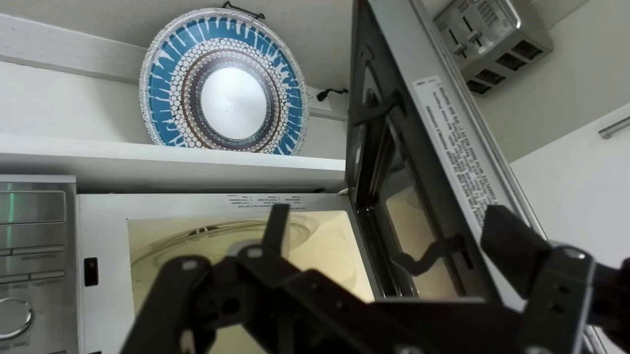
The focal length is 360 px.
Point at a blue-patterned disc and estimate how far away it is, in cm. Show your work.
Pixel: (224, 87)
Edge pixels: (141, 72), (305, 85)
Span in pixels = sqrt((305 - 141)**2 + (85 - 72)**2) = 165 px
Actual span ~ 41.0 cm
Distance = focal length * actual span / span in pixels = 360 * 41.0 / 165 = 89.5 cm
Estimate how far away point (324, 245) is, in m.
0.587
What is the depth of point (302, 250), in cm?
59.6
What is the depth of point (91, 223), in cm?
33.7
